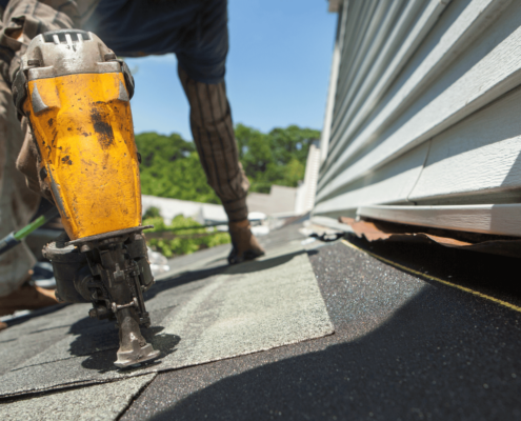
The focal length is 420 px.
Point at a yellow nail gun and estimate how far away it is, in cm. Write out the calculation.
Pixel: (88, 178)
Endpoints: (63, 29), (126, 364)
Span in pixels = √((126 − 63)² + (364 − 29)²) = 341 px
Real span ≈ 32.0 cm
Distance from the camera = focal length × real span / span in pixels = 420 × 32.0 / 341 = 39.4 cm
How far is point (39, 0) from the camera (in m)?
0.500
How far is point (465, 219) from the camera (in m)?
0.406
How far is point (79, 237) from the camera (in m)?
0.393
